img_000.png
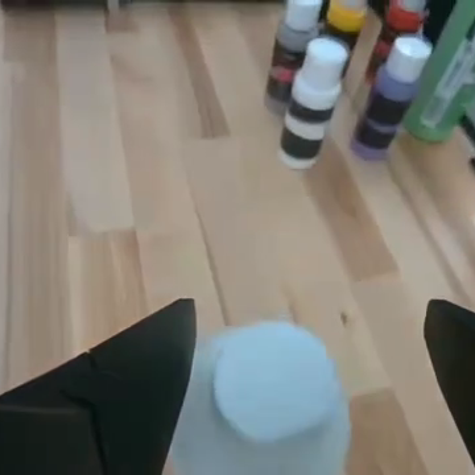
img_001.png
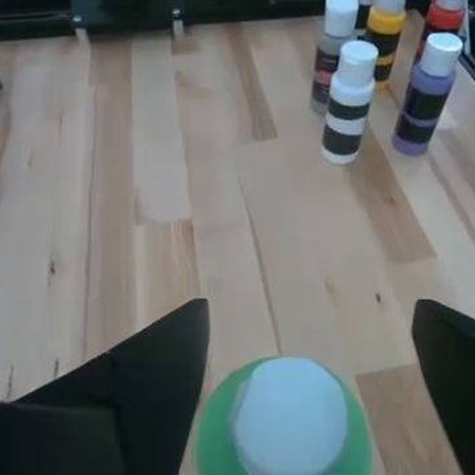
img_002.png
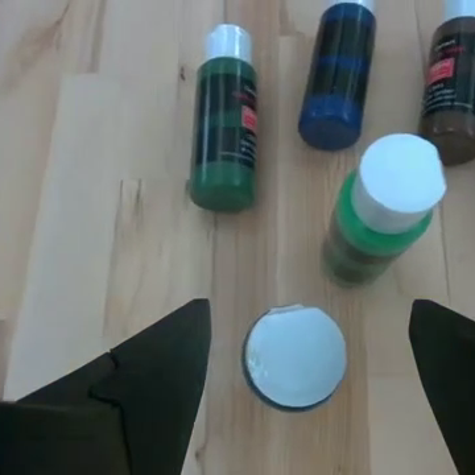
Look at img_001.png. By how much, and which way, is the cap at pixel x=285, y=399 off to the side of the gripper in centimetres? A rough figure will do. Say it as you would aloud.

one centimetre to the left

